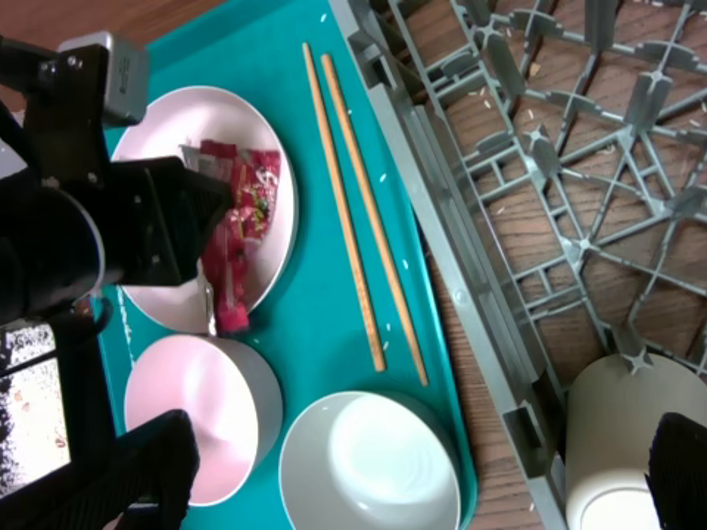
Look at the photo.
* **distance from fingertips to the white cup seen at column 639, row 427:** 13.6 centimeters
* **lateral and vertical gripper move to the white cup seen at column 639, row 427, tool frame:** right 8.8 centimeters, then down 7.0 centimeters
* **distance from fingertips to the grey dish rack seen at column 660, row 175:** 22.6 centimeters
